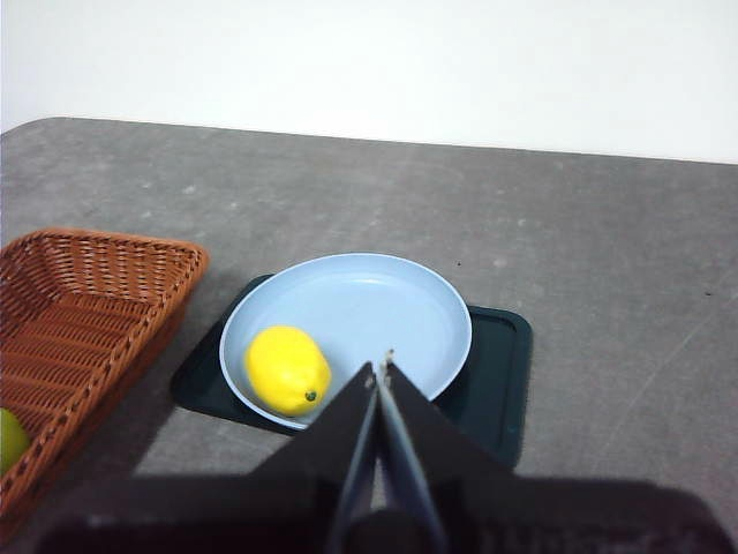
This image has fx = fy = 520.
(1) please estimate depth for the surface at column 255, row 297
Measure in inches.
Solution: Close to 17.7 inches.
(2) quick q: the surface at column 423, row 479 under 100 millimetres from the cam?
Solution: yes
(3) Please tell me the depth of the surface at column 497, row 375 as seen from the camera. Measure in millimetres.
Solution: About 401 millimetres from the camera.
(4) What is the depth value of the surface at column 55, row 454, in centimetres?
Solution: 30.8 centimetres.
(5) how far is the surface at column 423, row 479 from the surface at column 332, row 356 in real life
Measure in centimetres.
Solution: ~34.6 centimetres
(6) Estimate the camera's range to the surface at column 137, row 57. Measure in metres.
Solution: The depth is 0.806 metres.
